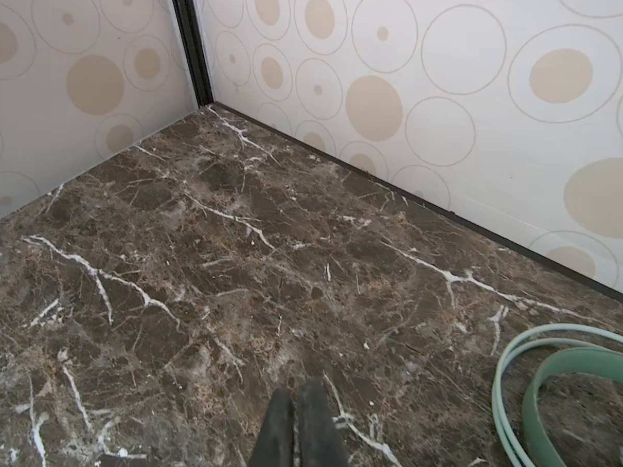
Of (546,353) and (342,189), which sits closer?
(546,353)

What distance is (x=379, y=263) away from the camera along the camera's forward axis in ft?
1.587

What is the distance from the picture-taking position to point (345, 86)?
567mm

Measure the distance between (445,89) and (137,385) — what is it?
0.514 metres

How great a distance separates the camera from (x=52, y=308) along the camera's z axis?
438mm

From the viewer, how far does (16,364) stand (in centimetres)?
39.4

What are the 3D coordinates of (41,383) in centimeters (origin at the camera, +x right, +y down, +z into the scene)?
(-29.7, 15.3, 38.1)

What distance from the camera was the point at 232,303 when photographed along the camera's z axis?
0.444 metres

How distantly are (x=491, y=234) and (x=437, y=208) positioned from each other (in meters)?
0.085

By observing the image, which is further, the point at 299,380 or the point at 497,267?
the point at 497,267

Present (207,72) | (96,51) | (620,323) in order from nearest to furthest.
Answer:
(620,323) < (96,51) < (207,72)

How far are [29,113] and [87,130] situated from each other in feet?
0.324

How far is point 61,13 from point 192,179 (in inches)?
12.91

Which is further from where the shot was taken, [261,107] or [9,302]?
[261,107]

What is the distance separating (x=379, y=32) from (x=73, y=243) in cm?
53.6

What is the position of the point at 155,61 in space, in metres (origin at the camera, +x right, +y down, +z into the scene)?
(-0.329, -0.340, 0.689)

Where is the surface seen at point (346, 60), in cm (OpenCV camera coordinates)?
(5.6, -26.0, 53.8)

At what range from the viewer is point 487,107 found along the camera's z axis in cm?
45.2

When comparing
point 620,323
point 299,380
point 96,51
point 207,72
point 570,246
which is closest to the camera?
point 299,380

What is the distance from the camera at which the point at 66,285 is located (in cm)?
46.0

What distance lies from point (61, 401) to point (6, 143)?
43.5 cm

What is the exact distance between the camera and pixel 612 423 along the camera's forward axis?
365mm

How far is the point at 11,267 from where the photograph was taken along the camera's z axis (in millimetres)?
478
